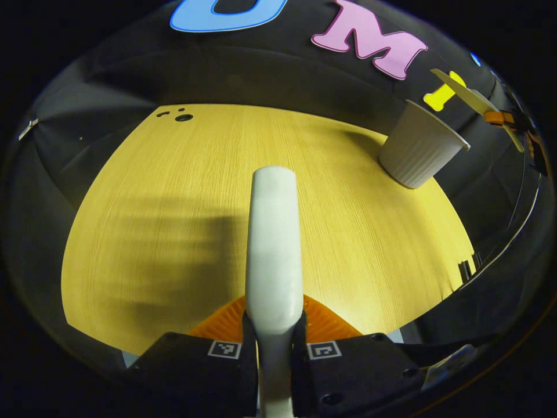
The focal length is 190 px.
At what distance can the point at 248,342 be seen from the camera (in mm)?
73

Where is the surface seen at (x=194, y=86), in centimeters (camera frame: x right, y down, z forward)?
(-28.2, -48.1, 45.3)

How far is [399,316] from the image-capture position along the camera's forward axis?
0.221 m

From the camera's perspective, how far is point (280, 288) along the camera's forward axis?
0.105 m

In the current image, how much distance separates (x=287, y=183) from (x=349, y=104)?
648 millimetres

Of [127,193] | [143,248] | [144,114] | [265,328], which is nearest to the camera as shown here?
[265,328]

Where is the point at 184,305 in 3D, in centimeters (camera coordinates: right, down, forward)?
(-12.1, 14.0, 18.6)

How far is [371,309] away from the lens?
22.6 centimetres

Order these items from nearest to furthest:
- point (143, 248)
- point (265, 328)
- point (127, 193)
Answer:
point (265, 328) → point (143, 248) → point (127, 193)

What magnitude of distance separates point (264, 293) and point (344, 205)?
29.3cm

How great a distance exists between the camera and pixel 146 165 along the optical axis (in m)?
0.316

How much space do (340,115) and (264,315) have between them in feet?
2.469

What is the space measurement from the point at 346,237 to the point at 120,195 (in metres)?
0.431

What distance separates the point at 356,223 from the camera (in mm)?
330

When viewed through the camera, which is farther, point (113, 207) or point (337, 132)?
point (337, 132)

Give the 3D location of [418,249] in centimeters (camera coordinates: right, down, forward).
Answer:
(31.6, 10.1, 32.1)

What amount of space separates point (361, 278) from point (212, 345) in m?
0.266

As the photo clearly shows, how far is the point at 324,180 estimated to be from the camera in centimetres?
38.8

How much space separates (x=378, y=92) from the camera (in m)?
0.484

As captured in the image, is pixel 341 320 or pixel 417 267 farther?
pixel 417 267

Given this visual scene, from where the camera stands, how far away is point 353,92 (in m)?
0.501

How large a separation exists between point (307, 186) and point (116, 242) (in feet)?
1.217
